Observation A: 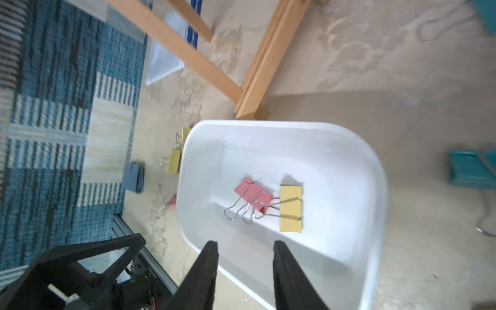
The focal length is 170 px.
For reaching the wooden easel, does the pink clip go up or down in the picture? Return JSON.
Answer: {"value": "up"}
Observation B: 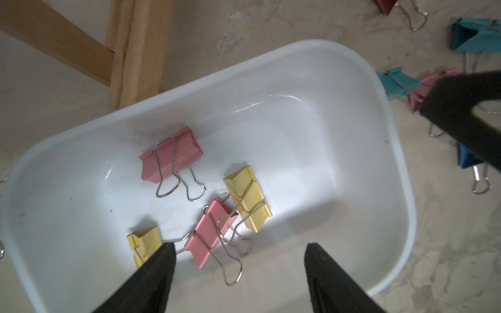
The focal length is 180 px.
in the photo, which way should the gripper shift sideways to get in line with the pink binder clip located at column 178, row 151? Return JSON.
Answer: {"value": "left"}
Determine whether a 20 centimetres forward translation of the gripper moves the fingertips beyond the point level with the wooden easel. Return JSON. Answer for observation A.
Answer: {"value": true}
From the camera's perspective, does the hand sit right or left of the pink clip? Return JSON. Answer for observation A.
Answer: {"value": "left"}
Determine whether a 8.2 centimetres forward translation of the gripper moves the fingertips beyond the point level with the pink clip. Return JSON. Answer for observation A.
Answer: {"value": false}
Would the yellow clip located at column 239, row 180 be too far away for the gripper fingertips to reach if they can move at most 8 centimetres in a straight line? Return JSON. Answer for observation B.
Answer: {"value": false}
